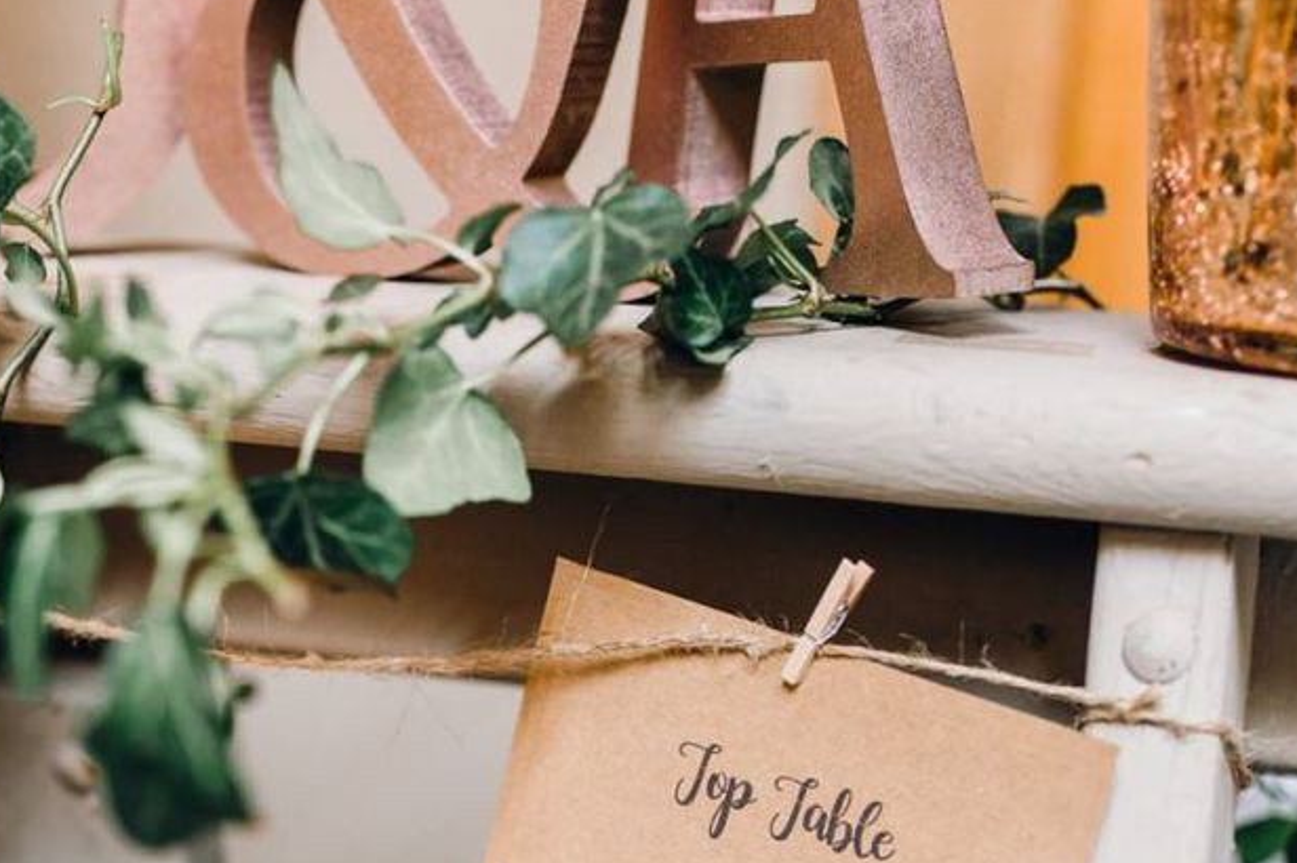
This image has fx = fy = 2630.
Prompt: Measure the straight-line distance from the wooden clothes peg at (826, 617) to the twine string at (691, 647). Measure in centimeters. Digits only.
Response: 3.3

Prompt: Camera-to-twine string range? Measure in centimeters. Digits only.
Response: 61.0

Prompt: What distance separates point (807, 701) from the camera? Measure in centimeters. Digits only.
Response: 60.1

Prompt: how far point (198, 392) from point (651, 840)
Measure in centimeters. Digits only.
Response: 16.9

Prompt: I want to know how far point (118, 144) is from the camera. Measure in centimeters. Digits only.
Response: 70.5

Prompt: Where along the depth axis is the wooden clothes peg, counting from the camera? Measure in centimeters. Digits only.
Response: 59.9

